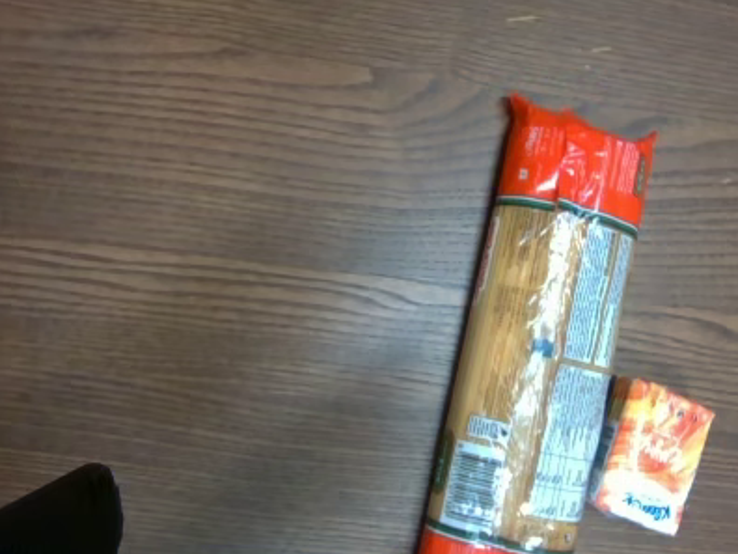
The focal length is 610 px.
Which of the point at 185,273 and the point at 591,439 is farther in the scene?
the point at 185,273

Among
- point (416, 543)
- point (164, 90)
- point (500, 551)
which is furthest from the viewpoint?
point (164, 90)

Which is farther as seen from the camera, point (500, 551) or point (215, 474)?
point (215, 474)

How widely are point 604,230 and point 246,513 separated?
9.80 inches

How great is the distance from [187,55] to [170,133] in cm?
4.7

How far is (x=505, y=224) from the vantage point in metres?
0.33

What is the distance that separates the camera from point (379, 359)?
0.35m

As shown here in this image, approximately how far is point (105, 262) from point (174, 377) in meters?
0.07

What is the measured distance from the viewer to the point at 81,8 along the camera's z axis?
363 millimetres

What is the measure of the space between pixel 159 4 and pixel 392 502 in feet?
1.03

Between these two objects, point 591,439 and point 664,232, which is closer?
point 591,439

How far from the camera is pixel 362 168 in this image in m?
0.36

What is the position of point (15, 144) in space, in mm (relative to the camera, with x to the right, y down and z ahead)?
(-193, -73, 355)

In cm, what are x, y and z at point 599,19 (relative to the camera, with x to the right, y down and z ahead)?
(14.5, -16.2, 36.8)

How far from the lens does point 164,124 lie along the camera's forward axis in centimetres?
35.7

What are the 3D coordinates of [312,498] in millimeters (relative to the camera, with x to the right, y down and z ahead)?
(-31, 123, 339)

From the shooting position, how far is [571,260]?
1.030 ft

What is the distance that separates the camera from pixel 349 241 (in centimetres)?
35.2

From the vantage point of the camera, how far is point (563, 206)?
317 mm

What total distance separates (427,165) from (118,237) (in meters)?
0.18

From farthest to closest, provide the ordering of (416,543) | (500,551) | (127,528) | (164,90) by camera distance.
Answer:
(164,90)
(416,543)
(500,551)
(127,528)

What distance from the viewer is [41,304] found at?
0.35 metres

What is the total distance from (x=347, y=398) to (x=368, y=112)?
166mm
